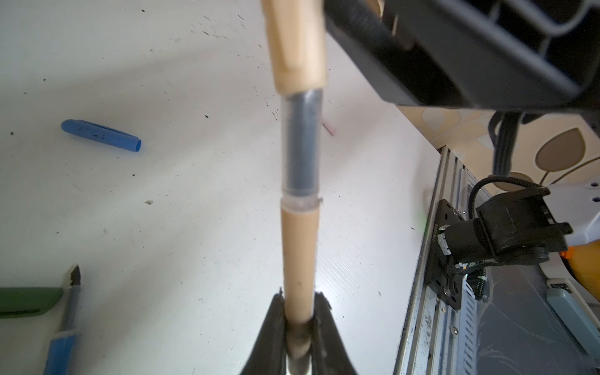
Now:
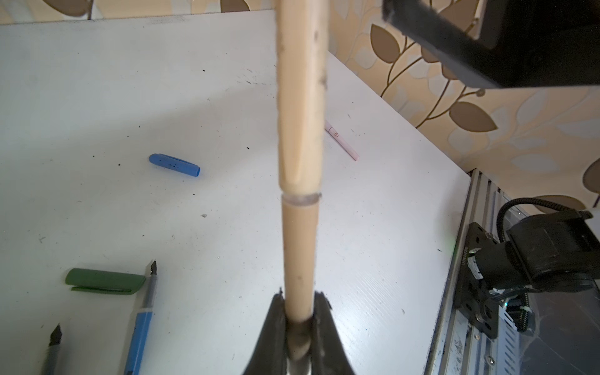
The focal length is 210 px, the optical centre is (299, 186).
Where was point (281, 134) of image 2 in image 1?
moved
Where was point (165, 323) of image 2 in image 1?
[97, 344]
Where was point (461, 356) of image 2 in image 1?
[430, 330]
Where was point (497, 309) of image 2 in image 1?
[461, 281]
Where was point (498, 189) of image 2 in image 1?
[463, 166]
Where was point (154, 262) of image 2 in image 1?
[76, 267]
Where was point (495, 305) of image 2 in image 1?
[460, 278]
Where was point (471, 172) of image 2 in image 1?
[440, 150]
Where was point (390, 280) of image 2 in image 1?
[367, 263]
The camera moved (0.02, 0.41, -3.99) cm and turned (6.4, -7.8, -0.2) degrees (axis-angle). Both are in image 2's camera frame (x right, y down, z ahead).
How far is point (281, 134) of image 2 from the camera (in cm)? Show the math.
Same point in image 1: it moved, so can't triangulate
Depth by eye ≈ 5.1 cm
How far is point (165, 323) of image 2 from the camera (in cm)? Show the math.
Same point in image 1: (97, 344)
Lens distortion: small, but non-square pixels can throw off triangulation
Depth by eye ≈ 19.8 cm
